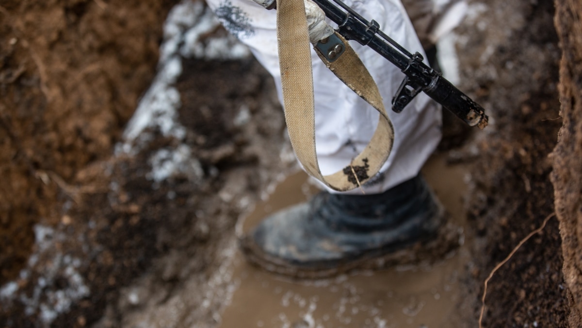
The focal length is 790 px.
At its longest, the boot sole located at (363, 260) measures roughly 11.8 in.
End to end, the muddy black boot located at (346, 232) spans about 11.4 in.
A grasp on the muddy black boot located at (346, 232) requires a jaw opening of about 4.2 in.
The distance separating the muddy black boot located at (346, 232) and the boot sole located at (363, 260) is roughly 1.9 in.
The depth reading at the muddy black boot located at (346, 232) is 45.2 in.
